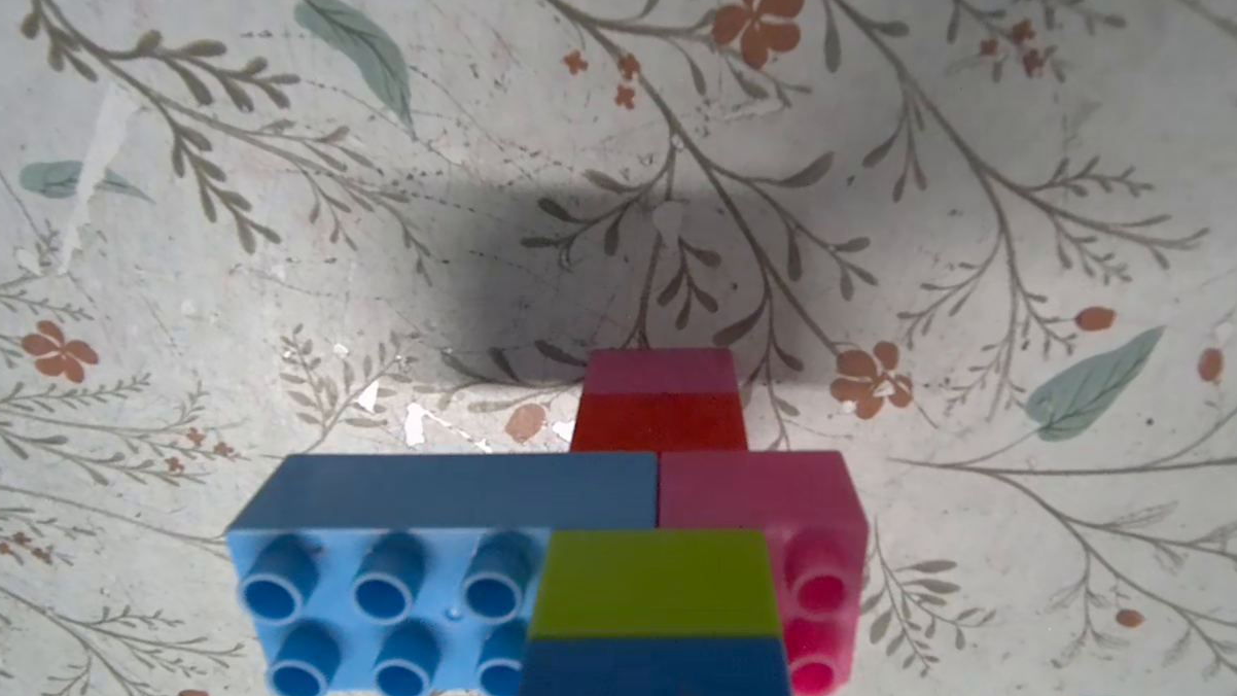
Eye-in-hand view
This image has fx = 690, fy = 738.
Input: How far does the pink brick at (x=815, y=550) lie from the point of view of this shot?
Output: 10 centimetres
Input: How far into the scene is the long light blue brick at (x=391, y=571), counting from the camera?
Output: 10 centimetres
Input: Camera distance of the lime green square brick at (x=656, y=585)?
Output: 9 centimetres
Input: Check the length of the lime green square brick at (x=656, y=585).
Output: 3 centimetres
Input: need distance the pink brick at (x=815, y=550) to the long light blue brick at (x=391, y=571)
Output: 6 centimetres
